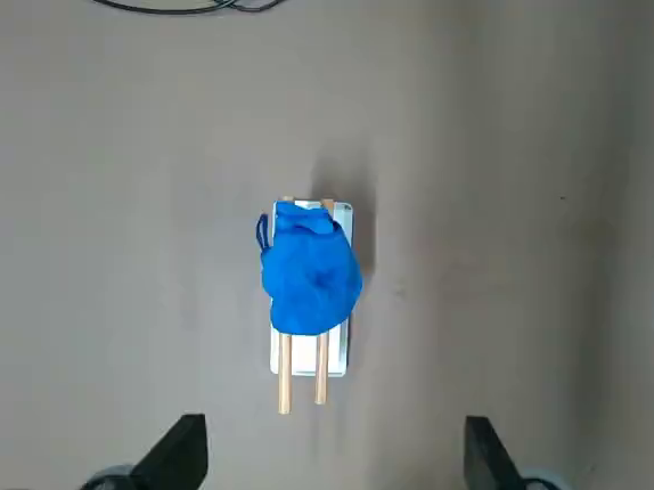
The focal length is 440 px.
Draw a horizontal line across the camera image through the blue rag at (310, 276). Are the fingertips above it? no
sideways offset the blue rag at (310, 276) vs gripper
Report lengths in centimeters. 5.0 to the left
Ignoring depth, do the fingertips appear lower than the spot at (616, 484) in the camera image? no
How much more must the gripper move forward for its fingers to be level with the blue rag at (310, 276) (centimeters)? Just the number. 30.2
